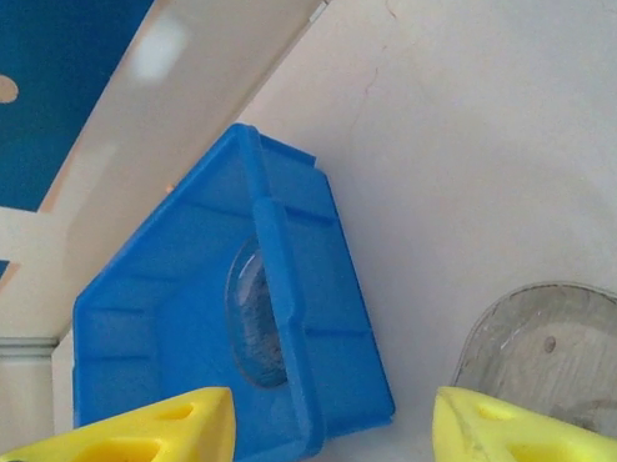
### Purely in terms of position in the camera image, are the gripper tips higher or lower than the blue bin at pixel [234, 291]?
lower

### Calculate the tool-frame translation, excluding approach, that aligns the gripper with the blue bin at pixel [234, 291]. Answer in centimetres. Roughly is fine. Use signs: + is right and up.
(-9, -19)

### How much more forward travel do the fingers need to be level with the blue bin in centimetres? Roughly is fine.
33

